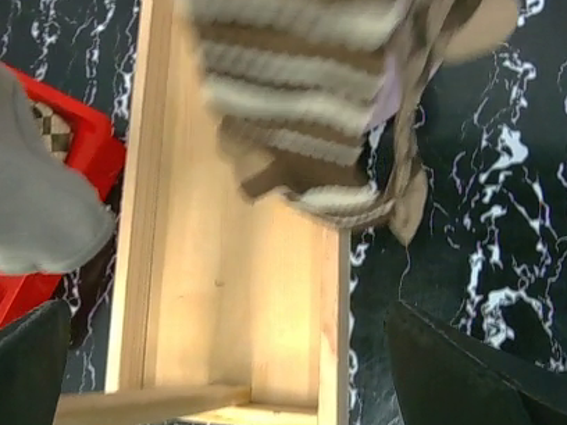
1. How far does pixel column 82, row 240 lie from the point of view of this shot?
Approximately 31.0cm.
